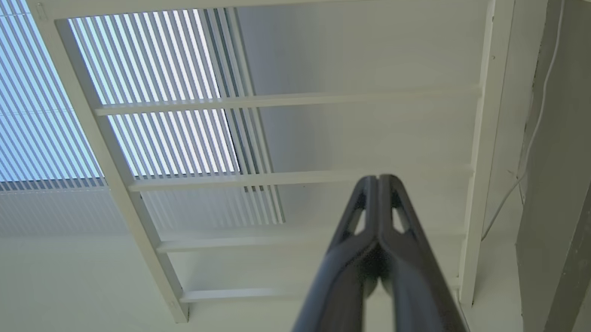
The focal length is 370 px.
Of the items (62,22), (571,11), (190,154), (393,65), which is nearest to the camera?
(571,11)

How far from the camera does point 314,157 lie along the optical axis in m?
1.130

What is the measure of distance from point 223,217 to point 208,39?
562 millimetres

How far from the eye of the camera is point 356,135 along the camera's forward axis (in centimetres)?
107.1

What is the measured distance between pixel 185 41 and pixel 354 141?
50.9 centimetres

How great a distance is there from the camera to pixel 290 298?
3.675 feet

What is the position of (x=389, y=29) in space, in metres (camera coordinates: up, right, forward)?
(0.347, 0.236, 0.902)

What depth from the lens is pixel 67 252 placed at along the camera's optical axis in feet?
4.526

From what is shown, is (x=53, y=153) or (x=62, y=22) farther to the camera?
(x=53, y=153)

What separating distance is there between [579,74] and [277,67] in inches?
27.89

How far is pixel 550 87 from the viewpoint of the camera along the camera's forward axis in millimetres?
745

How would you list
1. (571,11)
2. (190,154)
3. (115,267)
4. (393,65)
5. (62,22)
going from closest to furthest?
(571,11)
(62,22)
(393,65)
(190,154)
(115,267)

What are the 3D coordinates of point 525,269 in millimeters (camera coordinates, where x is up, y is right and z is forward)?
(-297, 646, 952)

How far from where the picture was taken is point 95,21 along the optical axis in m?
0.942

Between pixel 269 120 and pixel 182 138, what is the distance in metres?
0.249

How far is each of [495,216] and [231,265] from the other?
0.811 meters

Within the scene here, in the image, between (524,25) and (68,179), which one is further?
(68,179)

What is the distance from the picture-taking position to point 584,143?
2.046ft

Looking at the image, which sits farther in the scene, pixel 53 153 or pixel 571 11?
pixel 53 153

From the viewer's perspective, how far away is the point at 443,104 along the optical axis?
0.976m

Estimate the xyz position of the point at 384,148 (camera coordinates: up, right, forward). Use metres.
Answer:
(0.051, 0.266, 1.078)

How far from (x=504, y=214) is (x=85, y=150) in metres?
1.313

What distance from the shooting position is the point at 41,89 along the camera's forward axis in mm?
1175
